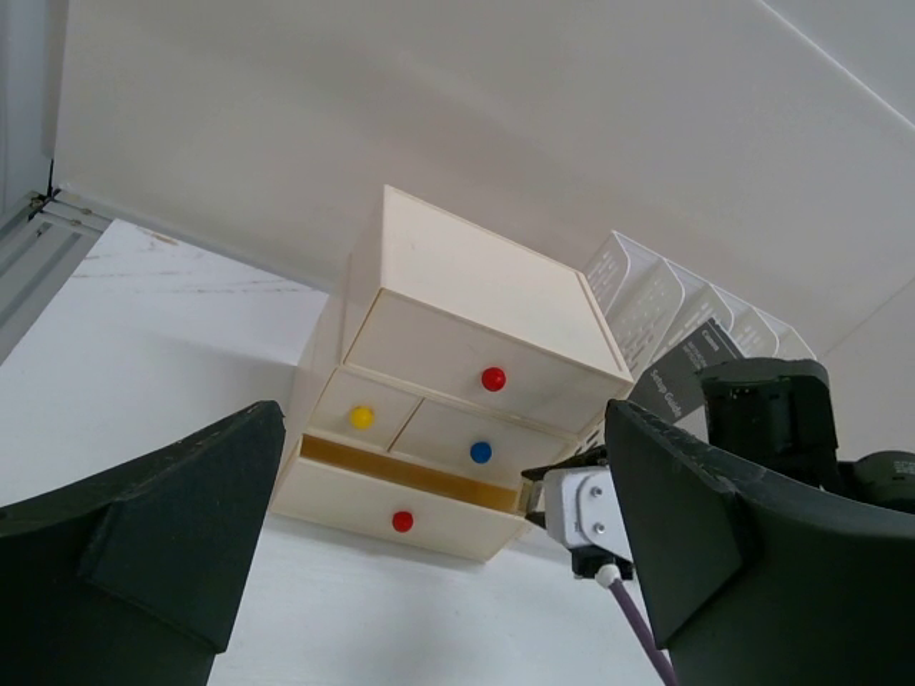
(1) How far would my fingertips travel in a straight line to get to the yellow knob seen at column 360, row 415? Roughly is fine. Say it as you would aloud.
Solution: Three hundred eleven millimetres.
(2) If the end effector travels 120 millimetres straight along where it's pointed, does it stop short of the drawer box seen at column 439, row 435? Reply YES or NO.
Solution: YES.
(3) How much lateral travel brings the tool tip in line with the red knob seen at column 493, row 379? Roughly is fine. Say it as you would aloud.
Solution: Thirty-two millimetres to the right.
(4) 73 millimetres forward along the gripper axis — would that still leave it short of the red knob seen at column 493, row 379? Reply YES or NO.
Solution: YES.
